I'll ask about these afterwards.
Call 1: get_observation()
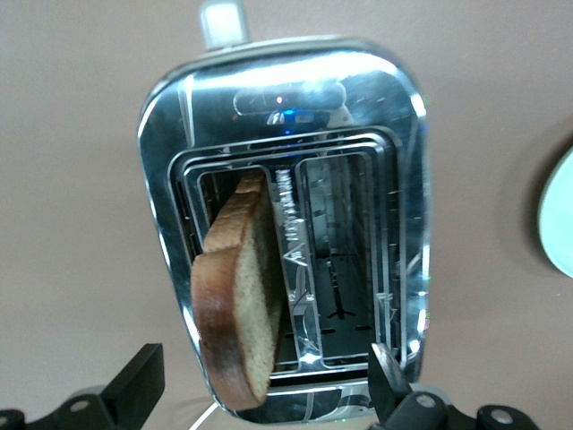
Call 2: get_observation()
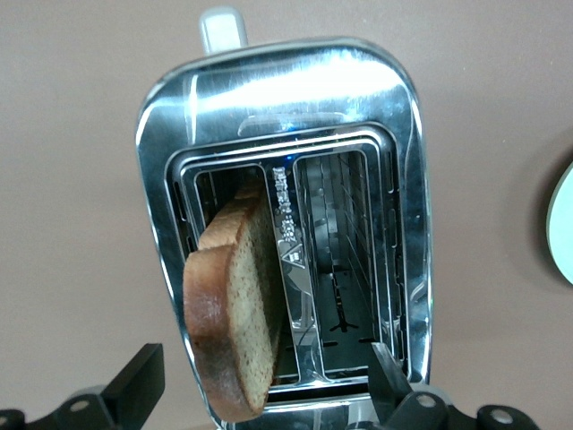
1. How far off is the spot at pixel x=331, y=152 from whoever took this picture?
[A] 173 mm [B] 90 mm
A
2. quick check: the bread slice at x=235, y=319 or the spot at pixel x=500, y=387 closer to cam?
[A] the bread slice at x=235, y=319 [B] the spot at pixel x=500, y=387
A
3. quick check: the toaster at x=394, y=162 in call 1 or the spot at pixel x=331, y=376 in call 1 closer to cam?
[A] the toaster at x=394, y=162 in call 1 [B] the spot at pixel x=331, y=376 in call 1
A
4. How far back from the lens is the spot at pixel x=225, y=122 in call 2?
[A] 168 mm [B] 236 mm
A
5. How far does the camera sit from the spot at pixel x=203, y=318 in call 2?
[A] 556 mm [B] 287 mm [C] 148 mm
C
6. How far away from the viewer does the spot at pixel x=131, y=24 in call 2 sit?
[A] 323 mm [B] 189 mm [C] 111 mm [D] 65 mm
A
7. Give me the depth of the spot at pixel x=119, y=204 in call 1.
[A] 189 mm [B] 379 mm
B
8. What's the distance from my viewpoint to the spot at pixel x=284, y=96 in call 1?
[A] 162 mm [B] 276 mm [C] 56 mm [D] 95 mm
A
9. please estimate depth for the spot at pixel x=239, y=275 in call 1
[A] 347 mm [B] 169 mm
B
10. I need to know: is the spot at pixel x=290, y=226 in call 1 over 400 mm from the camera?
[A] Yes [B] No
B
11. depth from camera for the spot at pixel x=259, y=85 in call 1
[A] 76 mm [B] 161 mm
B
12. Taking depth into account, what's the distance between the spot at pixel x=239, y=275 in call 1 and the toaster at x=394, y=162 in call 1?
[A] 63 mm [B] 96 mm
B
